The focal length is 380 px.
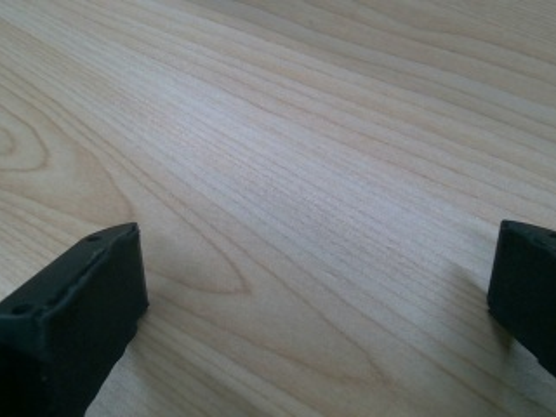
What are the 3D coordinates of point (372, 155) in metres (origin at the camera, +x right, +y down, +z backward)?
(0.031, -0.017, -0.123)

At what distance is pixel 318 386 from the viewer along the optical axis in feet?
0.302

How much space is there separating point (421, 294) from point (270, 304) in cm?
4.1

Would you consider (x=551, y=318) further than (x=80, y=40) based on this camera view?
No

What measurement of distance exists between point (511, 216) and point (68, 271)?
11.6 cm

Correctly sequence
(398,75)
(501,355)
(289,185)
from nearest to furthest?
(501,355), (289,185), (398,75)

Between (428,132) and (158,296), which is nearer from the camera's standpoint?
(158,296)

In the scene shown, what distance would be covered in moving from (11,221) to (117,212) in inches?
1.25

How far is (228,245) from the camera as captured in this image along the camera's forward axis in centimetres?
10.9

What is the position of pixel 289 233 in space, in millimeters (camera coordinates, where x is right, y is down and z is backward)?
(3, 7, -111)

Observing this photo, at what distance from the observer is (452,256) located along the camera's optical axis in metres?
0.107

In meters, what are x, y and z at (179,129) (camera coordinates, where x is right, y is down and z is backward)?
(-0.033, -0.027, -0.129)

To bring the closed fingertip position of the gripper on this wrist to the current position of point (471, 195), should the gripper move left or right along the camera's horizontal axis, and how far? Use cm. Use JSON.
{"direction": "right", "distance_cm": 5.0}

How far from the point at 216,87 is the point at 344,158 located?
0.178ft

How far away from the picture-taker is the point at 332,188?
0.385ft

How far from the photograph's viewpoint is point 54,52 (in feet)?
0.484

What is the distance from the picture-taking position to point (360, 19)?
6.03 inches

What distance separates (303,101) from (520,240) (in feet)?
0.275

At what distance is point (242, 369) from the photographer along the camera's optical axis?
94 mm

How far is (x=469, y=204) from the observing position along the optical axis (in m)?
0.114

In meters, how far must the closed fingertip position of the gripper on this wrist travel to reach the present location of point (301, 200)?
0.010

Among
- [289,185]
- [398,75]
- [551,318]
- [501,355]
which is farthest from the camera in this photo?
[398,75]

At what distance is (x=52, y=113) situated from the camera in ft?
0.437

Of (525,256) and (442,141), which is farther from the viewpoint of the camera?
(442,141)

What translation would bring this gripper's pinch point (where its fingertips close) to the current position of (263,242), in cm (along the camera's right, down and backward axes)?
(-1.4, 0.3, 0.3)

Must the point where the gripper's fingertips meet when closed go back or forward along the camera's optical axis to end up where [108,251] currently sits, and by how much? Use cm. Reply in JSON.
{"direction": "back", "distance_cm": 4.3}

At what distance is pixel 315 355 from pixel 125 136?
0.304 ft
